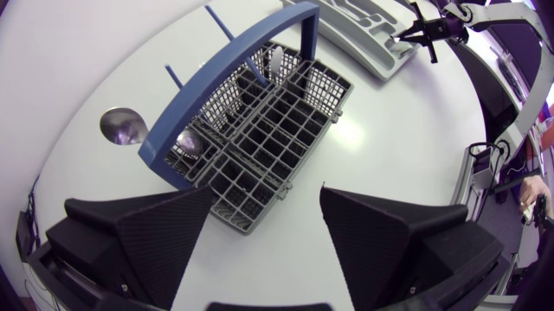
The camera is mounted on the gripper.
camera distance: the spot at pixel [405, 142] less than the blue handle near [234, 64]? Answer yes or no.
No.
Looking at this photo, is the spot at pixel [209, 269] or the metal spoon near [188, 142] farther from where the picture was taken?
That would be the spot at pixel [209, 269].
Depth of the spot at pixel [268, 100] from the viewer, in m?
Around 0.217 meters.
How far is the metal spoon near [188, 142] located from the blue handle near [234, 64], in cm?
I get 9.6 centimeters.
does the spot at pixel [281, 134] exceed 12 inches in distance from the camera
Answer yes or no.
No.
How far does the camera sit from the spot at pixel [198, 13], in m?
Close to 0.494 meters.
